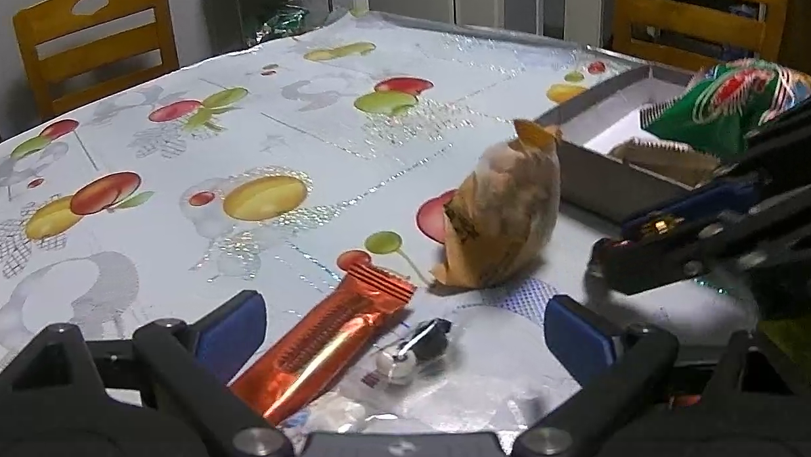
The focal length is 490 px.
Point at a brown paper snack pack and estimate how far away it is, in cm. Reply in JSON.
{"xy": [506, 223], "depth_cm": 20.4}
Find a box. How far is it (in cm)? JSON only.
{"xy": [595, 177], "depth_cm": 24.3}
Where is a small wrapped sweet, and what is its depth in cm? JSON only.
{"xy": [414, 351], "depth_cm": 17.2}
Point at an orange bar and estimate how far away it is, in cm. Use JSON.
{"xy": [326, 341], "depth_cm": 17.7}
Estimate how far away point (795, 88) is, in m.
0.21
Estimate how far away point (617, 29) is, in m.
1.03
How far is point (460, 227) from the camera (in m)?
0.22
